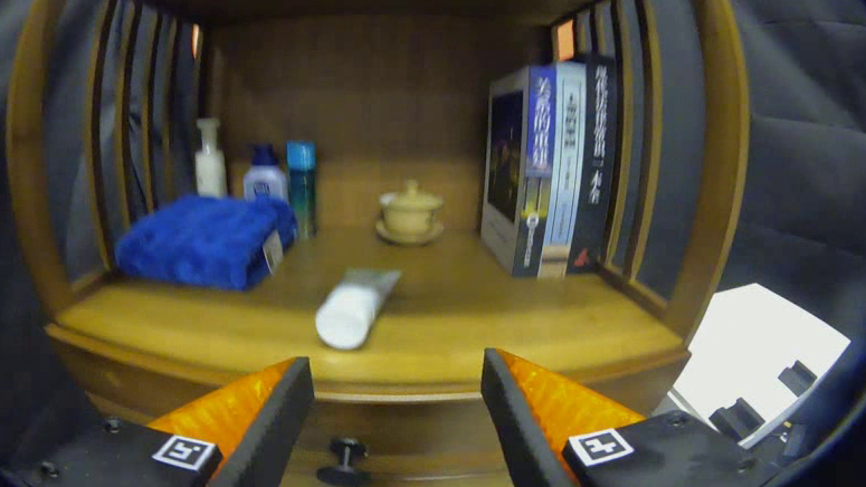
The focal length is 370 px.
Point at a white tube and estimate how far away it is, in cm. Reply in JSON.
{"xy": [354, 309], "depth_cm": 26.1}
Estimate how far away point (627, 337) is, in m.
0.25
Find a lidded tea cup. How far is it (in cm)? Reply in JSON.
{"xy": [410, 215], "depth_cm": 49.4}
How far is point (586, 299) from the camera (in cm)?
32.6
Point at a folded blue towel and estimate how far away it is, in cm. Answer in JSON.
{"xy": [208, 240], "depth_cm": 34.3}
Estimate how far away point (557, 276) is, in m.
0.39
